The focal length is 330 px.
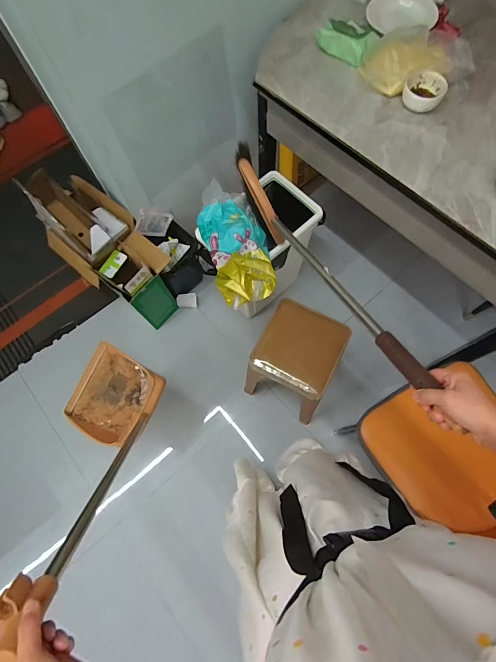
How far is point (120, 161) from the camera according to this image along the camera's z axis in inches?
42.32

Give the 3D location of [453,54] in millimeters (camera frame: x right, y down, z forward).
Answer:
(551, -740, 896)

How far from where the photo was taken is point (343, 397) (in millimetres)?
1665

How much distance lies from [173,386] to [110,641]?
0.879m

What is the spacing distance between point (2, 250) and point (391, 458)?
1912 mm

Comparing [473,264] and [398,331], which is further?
[398,331]

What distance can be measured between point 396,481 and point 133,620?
102.7 centimetres

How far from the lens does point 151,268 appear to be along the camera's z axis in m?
1.231

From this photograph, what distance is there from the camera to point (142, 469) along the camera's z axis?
1.339m

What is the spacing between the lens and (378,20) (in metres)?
0.991

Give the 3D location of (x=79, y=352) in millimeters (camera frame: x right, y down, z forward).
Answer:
(-751, 96, 1487)

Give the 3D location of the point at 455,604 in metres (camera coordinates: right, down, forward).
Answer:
(0.120, 0.159, 0.194)

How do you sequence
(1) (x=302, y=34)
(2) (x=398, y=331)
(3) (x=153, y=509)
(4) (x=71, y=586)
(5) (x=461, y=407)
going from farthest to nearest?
1. (2) (x=398, y=331)
2. (3) (x=153, y=509)
3. (4) (x=71, y=586)
4. (1) (x=302, y=34)
5. (5) (x=461, y=407)

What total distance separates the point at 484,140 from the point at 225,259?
73.9cm

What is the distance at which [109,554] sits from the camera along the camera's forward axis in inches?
47.32

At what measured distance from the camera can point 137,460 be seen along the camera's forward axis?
4.405ft

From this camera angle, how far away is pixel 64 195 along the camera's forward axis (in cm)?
119.6

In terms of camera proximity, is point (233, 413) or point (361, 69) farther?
point (233, 413)

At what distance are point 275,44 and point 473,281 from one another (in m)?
0.894

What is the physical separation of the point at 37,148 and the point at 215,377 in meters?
1.743

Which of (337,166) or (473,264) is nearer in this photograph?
(473,264)

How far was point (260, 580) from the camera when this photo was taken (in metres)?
0.419

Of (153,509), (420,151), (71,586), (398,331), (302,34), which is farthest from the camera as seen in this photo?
(398,331)
